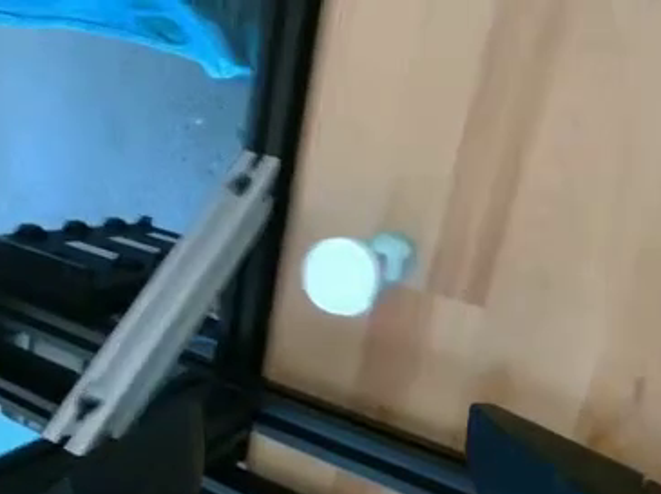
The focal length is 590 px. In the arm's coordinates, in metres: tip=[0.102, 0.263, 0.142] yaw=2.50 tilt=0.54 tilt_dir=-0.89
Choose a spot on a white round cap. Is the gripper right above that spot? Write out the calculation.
White round cap: at (339, 265)
Where the gripper would land: (508, 294)
Gap right in the picture ≈ -0.046 m
Gap up in the picture ≈ 0.017 m
Picture right, in the arm's axes = (cos(yaw), sin(yaw)) = (cos(2.50), sin(2.50)) = (-0.801, 0.598)
Picture up, in the arm's axes = (-sin(yaw), cos(yaw)) = (-0.598, -0.801)
Move = gap right · picture right + gap up · picture up = -0.046 · (-0.801, 0.598) + 0.017 · (-0.598, -0.801) = (0.027, -0.041) m
Goal = tip + move = (0.102, 0.263) + (0.027, -0.041) = (0.129, 0.222) m
Length of the move = √(0.027² + (-0.041)²) = 0.049 m
Lined up (within 0.02 m)? 0.049 ≥ 0.02, so no
